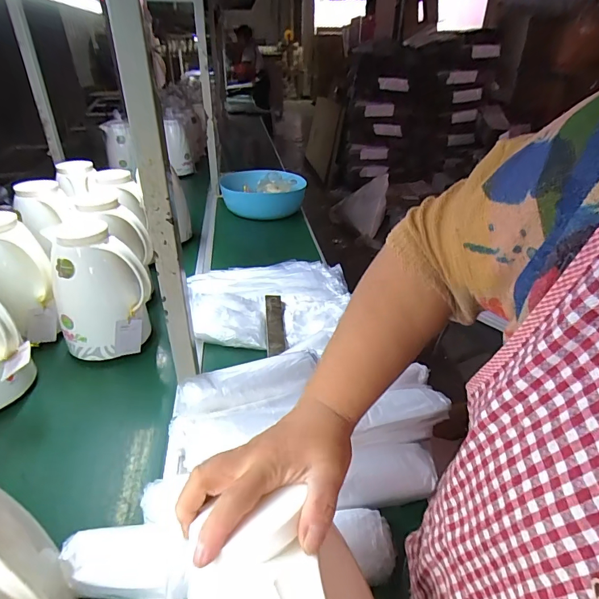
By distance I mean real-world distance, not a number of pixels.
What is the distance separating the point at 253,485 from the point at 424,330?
20.1 cm

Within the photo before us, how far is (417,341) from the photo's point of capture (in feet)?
1.205

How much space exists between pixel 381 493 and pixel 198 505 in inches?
13.00

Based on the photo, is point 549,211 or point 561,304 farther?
point 549,211

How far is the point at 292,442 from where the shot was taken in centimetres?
29.7

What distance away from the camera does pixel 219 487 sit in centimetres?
29.1

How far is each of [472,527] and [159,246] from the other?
43.2 cm

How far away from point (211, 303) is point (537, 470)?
77.6 centimetres

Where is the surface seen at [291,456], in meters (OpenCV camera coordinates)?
(-0.006, 0.113, 0.289)

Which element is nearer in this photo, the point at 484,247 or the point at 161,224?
the point at 484,247

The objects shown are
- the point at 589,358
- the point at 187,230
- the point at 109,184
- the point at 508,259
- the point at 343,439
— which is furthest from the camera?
the point at 187,230

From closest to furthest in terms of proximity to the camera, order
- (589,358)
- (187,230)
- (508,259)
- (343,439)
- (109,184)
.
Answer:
(589,358)
(508,259)
(343,439)
(109,184)
(187,230)

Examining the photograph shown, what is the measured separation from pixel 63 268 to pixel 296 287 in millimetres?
518

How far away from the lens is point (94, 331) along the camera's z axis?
0.765 meters

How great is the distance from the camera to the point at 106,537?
1.496 ft

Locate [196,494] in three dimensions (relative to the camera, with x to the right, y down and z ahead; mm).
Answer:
(-74, 140, 287)

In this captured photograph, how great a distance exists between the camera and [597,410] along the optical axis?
18.7 centimetres

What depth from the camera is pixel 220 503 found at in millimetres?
257

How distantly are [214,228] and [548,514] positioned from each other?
135.3 centimetres

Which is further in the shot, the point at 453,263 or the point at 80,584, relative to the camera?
the point at 80,584

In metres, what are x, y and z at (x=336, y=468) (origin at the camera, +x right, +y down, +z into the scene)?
(0.026, 0.120, 0.285)

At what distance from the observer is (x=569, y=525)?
7.31 inches

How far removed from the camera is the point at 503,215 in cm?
27.7
